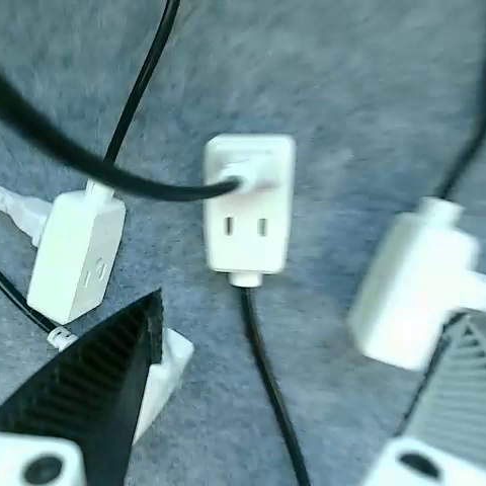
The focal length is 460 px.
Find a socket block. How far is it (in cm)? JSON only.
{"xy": [247, 238], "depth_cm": 16.0}
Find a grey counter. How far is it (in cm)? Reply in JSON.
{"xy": [346, 91], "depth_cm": 15.9}
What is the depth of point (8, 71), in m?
0.180
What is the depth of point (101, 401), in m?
0.093
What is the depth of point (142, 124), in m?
0.175
